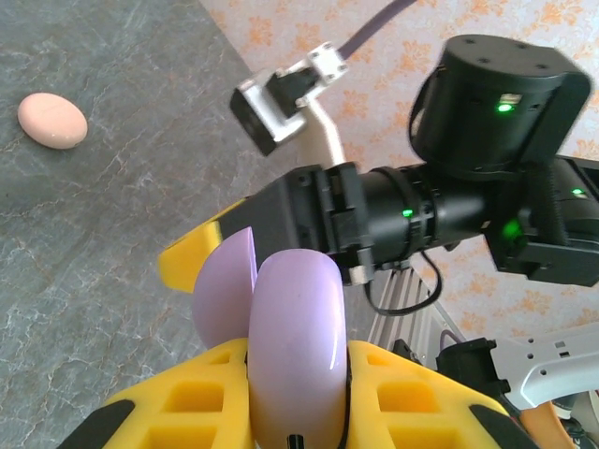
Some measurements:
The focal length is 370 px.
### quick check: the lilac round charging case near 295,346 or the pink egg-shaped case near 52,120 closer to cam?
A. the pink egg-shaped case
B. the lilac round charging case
B

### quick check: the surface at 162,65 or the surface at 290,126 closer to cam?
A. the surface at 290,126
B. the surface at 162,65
A

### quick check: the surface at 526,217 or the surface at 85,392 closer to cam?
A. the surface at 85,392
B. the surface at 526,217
B

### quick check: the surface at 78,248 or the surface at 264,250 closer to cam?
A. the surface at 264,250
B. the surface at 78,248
A

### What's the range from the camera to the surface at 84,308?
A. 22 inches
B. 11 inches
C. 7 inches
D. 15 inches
B

